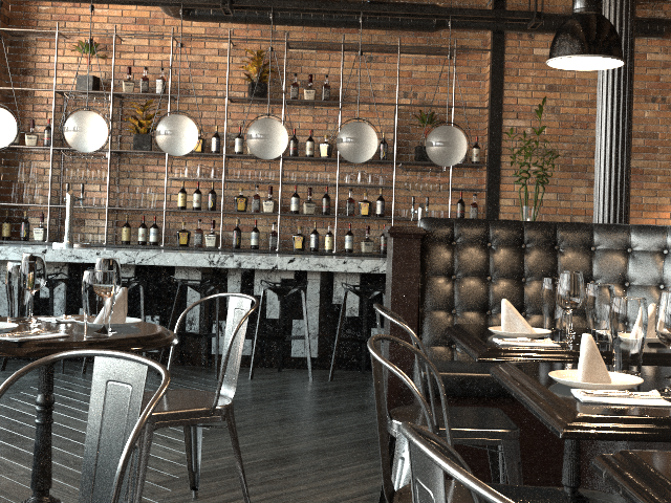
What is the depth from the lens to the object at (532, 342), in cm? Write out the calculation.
Edges: (493, 343), (563, 343)
Real size parallel to the image plane ≈ 23.8 cm
Apparent size = 563 - 493 = 70 px
Focal length ≈ 930 px
Distance = focal length · real size / apparent size = 930 · 23.8 / 70 = 316.2 cm
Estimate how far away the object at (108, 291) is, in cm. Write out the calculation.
Edges: (107, 258), (107, 335)
Real size parallel to the image plane ≈ 25.4 cm
Apparent size = 335 - 258 = 77 px
Distance = focal length · real size / apparent size = 930 · 25.4 / 77 = 306.8 cm
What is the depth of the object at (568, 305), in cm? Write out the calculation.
Edges: (570, 270), (570, 348)
Real size parallel to the image plane ≈ 27.2 cm
Apparent size = 348 - 270 = 78 px
Distance = focal length · real size / apparent size = 930 · 27.2 / 78 = 324.3 cm
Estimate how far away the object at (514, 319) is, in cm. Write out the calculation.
Edges: (500, 302), (548, 336)
Real size parallel to the image plane ≈ 21.9 cm
Apparent size = √((548 - 500)² + (336 - 302)²) = 59 px
Distance = focal length · real size / apparent size = 930 · 21.9 / 59 = 345.2 cm
